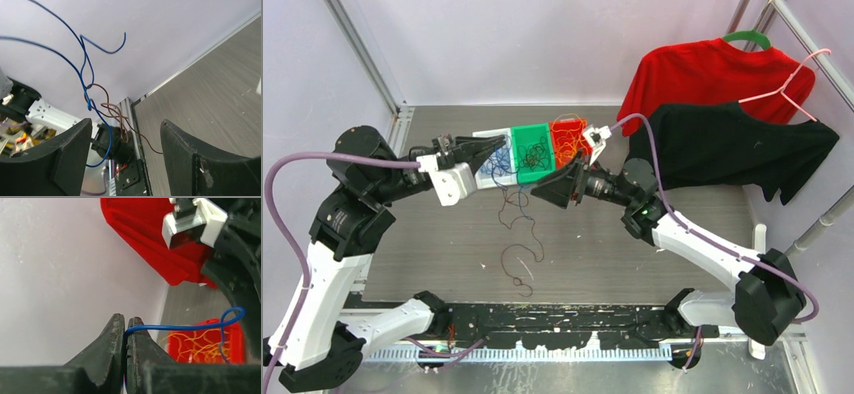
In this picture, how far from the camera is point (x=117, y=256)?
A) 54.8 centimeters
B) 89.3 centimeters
B) 89.3 centimeters
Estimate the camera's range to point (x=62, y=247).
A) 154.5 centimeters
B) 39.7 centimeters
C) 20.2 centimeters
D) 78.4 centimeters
D) 78.4 centimeters
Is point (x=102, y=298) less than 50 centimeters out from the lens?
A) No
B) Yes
A) No
